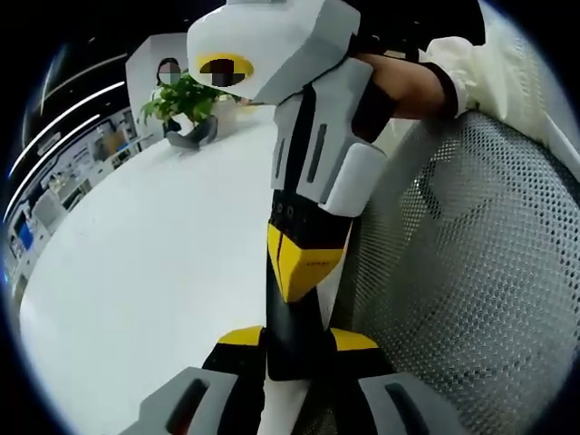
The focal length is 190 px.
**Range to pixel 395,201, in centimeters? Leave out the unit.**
16.7

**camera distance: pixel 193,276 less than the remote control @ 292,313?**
no

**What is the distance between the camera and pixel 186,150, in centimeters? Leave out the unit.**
49.4

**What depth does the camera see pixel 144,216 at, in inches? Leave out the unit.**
9.9

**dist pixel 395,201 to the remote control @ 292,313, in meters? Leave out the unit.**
0.138

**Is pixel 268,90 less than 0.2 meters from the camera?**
yes

